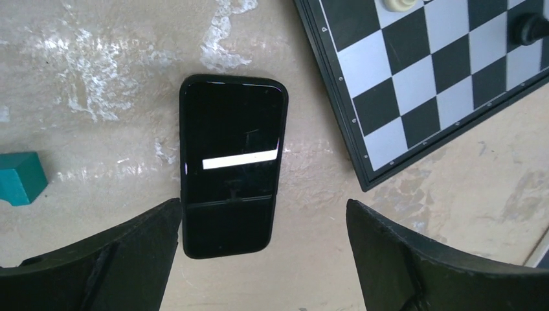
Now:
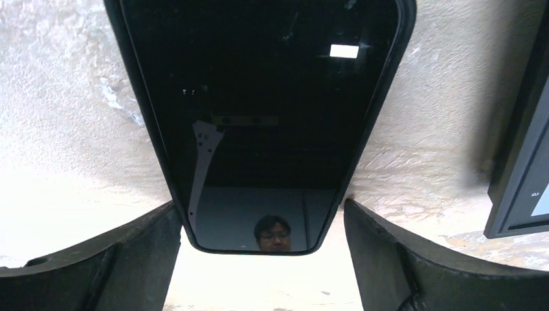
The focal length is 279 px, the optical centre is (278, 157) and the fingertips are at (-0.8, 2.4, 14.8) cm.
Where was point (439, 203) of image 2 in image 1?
[339, 187]
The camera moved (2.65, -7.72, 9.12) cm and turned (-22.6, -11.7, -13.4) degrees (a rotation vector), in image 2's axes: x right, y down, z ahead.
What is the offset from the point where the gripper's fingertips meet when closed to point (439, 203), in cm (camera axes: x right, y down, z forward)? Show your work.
In image 1: (339, 187)
Lens distortion: small
Without the rotation = (339, 187) rotated by (22.6, 11.7, 13.4) degrees = (409, 96)
Shift in y = 96 - 203 = -107 px
Pixels from centre = 96 - 157 = -61 px
Depth = (focal length * move down - pixels from centre * move ahead) / shift = (279 * (-7.72) - (-61) * 9.12) / (-107) = (-2153.88 - (-556.32)) / (-107) = -1597.56 / (-107) = 14.9 cm
Right of the camera = (x - centre x) * depth / focal length = (439 - 278) * 14.9 / 279 = 8.6 cm
Down from the camera = (y - centre y) * depth / focal length = (203 - 157) * 14.9 / 279 = 2.5 cm
Offset = (right, down, depth) - fingertips = (8.6, 2.5, 14.9) - (-0.8, 2.4, 14.8) = (9.4, 0.1, 0.1) cm
Would the fingertips close on that exact spot? no
